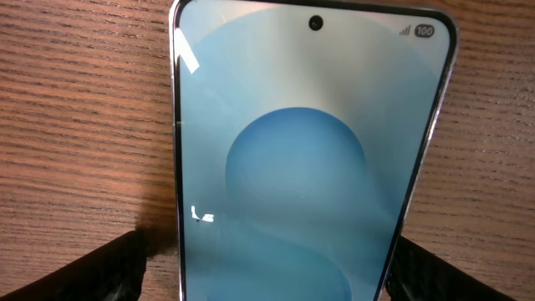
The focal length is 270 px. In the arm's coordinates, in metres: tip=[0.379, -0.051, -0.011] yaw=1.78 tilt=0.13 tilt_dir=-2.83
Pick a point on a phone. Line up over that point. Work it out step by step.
Phone: pixel (309, 80)
Where the gripper would land: (265, 247)
Offset right in the picture ≈ 0.011 m
Offset up in the picture ≈ 0.057 m
Picture right, in the arm's axes = (cos(yaw), sin(yaw)) = (cos(1.78), sin(1.78)) = (-0.208, 0.978)
Picture up, in the arm's axes = (-sin(yaw), cos(yaw)) = (-0.978, -0.208)
Move = offset right × picture right + offset up × picture up = 0.011 × (-0.208, 0.978) + 0.057 × (-0.978, -0.208) = (-0.058, -0.001) m
Goal = tip + move = (0.379, -0.051) + (-0.058, -0.001) = (0.321, -0.052) m
Length of the move = √((-0.058)² + (-0.001)²) = 0.058 m
Lined up before the move (within 0.02 m)? 0.058 ≥ 0.02, so no
